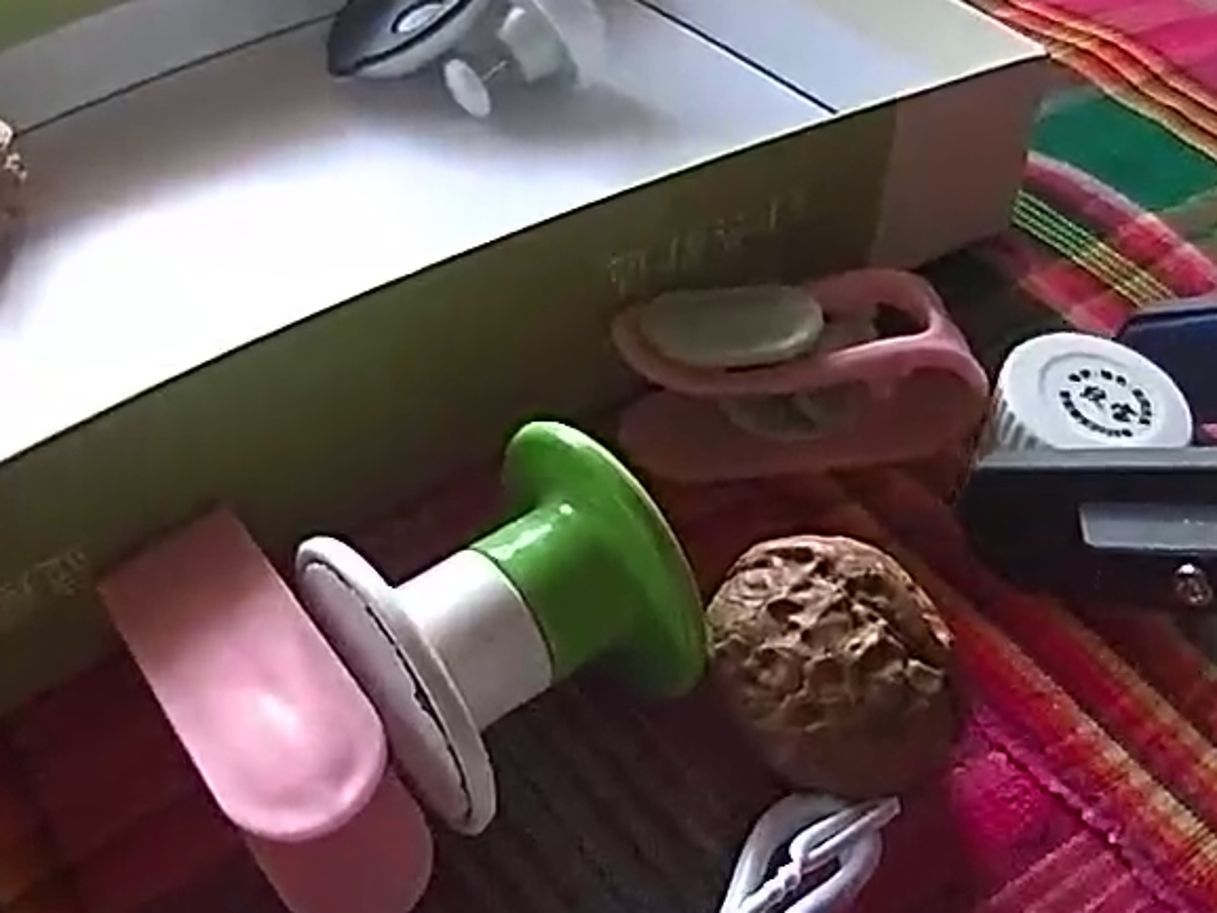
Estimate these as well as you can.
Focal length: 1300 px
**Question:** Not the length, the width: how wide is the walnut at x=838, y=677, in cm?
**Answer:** I'd put it at 2.4 cm.

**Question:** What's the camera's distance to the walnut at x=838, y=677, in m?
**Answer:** Around 0.127 m.

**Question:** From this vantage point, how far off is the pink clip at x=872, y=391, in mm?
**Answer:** 162 mm or so.

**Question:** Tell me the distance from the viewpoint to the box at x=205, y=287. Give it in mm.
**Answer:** Somewhere near 196 mm.

